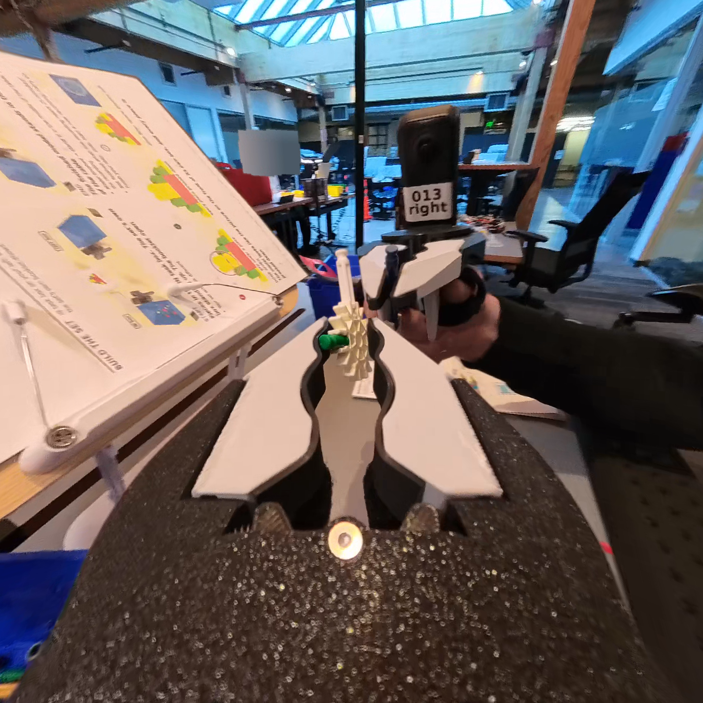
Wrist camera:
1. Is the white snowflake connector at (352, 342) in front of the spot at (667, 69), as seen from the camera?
Yes.
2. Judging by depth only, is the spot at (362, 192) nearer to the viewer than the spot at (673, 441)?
No.
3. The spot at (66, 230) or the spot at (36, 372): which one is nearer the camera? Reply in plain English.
The spot at (36, 372) is closest.
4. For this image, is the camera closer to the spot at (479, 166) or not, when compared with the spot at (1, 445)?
No.
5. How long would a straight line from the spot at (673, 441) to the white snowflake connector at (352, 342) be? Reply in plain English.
I get 39.1cm.
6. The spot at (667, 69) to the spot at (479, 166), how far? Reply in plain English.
~378.2cm
